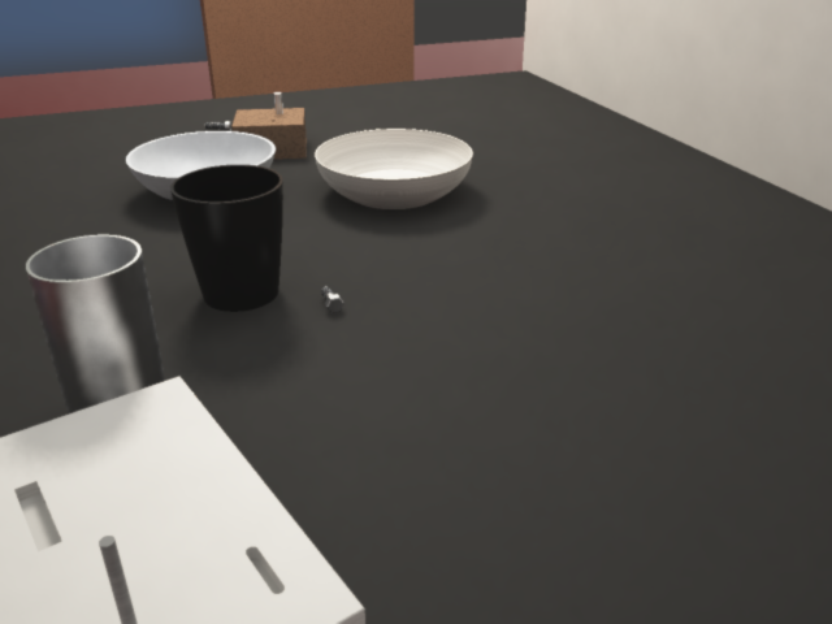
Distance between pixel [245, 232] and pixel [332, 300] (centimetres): 8.3
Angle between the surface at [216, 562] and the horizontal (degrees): 0
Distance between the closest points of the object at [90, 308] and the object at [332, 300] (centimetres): 14.0
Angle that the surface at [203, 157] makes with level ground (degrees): 47
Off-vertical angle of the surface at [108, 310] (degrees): 0
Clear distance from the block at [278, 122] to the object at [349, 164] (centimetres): 7.5
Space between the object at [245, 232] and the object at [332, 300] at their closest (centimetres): 3.5
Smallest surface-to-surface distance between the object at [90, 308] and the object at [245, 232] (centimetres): 9.1
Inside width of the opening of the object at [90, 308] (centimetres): 5.7
